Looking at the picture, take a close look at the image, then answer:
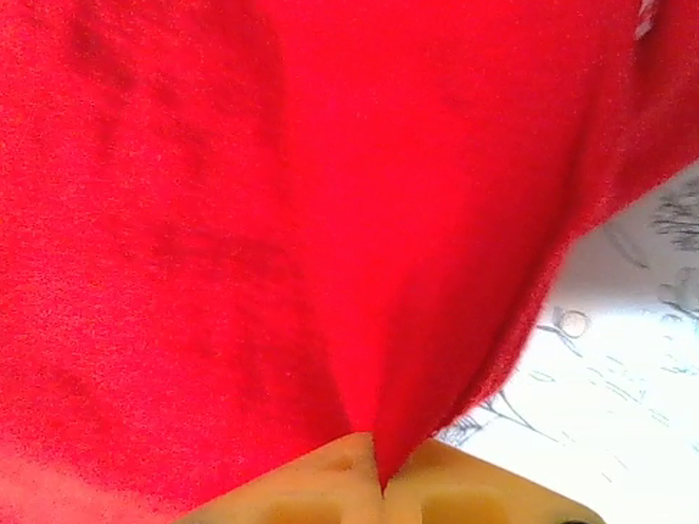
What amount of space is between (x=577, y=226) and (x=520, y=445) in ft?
0.196

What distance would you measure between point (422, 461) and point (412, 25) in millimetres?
95

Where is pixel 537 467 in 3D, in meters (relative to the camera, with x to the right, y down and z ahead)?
(0.049, 0.053, 0.144)

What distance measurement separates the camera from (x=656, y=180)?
0.126m

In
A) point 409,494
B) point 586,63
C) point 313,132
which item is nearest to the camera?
point 409,494

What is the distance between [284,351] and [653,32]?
117mm

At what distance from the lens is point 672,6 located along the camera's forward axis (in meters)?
0.117

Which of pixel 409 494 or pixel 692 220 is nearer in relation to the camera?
pixel 409 494

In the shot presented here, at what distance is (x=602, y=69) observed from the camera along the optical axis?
0.120 m

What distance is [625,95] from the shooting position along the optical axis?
121 millimetres

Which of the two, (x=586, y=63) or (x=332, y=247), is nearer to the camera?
(x=586, y=63)

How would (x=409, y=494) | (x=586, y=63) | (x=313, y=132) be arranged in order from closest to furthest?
(x=409, y=494)
(x=586, y=63)
(x=313, y=132)

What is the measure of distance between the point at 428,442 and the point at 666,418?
7.9 cm

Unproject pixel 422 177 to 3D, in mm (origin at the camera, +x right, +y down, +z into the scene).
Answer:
(17, -20, 131)

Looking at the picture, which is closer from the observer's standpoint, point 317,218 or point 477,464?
point 477,464

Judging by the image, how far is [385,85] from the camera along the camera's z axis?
0.430 ft

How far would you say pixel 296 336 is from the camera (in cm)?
15.0

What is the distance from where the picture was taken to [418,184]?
131 mm

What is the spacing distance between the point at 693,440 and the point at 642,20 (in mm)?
97

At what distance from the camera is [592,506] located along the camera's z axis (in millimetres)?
139

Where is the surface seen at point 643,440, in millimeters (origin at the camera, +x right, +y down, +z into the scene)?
(71, 43, 133)

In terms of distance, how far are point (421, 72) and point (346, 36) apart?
20 mm

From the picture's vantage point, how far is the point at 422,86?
0.128 meters
